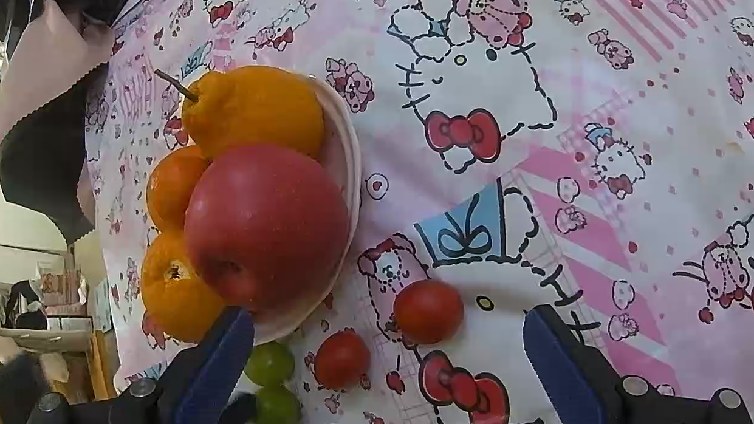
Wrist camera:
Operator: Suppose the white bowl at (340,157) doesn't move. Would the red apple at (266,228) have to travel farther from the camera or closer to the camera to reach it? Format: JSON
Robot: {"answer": "farther"}
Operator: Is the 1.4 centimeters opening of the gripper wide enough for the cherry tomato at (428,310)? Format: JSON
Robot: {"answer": false}
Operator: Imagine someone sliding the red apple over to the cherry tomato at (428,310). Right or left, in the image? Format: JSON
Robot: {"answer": "right"}
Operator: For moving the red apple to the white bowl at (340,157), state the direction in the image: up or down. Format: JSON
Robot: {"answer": "up"}
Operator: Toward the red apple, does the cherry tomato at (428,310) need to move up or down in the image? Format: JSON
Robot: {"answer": "up"}
